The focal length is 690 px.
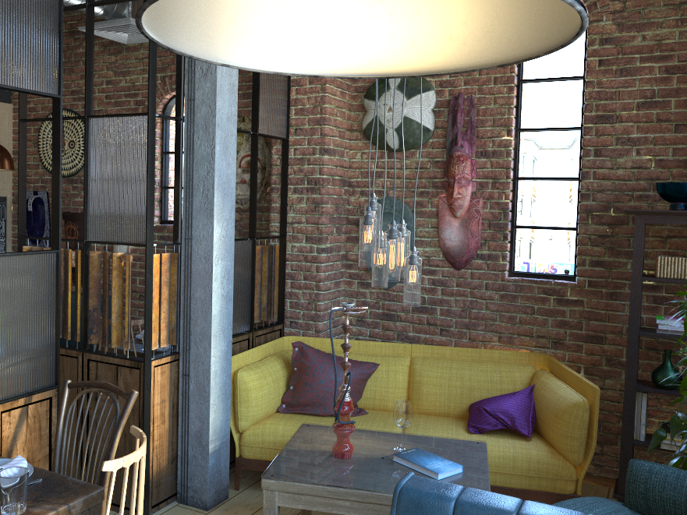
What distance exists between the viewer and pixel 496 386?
4227 millimetres

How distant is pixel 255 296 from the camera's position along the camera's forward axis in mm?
4429

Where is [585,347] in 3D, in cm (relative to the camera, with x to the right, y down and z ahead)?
(146, 54, 427)

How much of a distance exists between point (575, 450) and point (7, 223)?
531 cm

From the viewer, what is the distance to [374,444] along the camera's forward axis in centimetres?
335

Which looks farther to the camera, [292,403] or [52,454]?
[292,403]

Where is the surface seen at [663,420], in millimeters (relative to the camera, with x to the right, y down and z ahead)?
(1842, 936, 4115)

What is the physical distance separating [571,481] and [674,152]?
1919mm

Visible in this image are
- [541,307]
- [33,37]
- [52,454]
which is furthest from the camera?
[541,307]

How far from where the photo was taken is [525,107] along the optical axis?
4.45m

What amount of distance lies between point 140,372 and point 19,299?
89cm

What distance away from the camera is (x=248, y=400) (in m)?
3.90

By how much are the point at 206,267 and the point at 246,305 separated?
0.80 meters

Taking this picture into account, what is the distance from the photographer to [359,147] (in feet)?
15.8

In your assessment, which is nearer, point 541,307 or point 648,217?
point 648,217

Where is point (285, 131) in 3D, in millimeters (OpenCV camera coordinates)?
(-399, -856, 4615)

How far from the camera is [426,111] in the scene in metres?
4.50

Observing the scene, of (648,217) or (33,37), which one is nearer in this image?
(33,37)

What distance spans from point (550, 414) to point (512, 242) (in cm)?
118

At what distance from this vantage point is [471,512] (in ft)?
6.50

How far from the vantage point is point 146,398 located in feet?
11.4

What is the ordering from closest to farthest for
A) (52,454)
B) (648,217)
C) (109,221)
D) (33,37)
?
(33,37)
(52,454)
(109,221)
(648,217)

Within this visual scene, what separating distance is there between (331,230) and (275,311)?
67 cm
